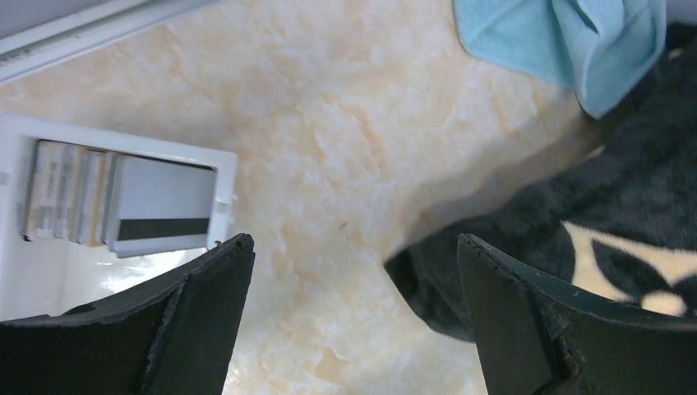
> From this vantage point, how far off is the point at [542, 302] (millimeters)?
It's 82 millimeters away.
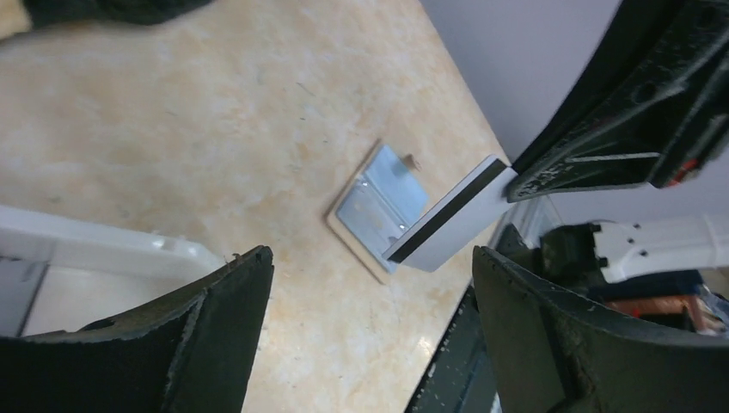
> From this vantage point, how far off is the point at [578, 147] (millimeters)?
It's 191 millimeters away.
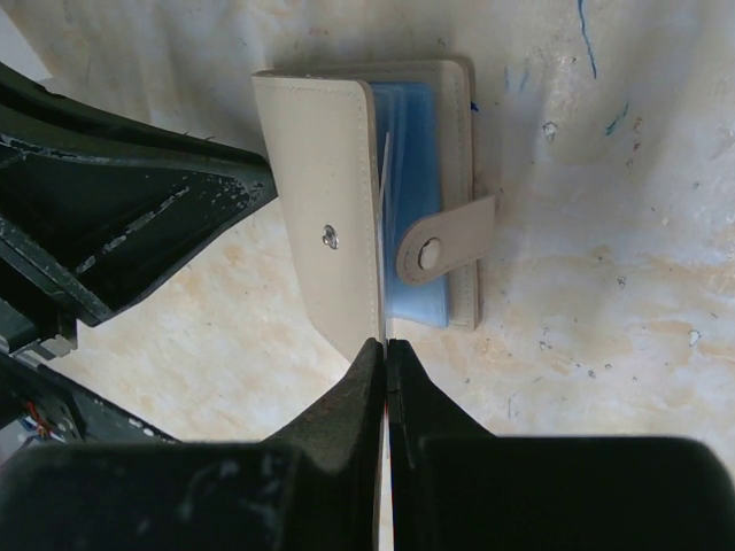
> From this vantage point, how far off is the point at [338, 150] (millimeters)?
It's 148 millimeters away.
